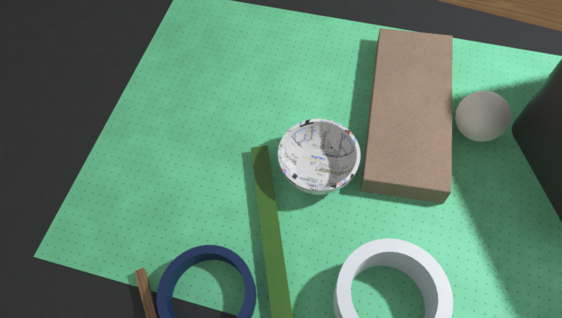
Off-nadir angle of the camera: 29 degrees
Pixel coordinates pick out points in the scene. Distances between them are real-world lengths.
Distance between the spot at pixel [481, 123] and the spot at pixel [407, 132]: 0.077 m
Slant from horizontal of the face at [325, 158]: 0 degrees
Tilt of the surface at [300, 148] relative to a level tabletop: 50 degrees
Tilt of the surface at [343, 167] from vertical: 41 degrees
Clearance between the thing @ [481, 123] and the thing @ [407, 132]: 0.005 m
